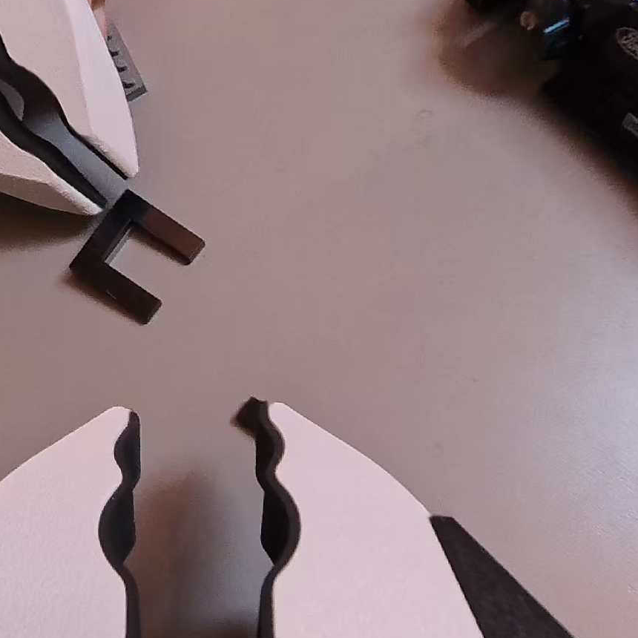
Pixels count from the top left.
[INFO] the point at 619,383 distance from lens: 0.173 metres
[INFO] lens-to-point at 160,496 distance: 0.162 metres
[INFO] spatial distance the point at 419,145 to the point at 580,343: 0.076 metres
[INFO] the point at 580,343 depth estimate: 0.178 metres
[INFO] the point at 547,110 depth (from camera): 0.210 metres
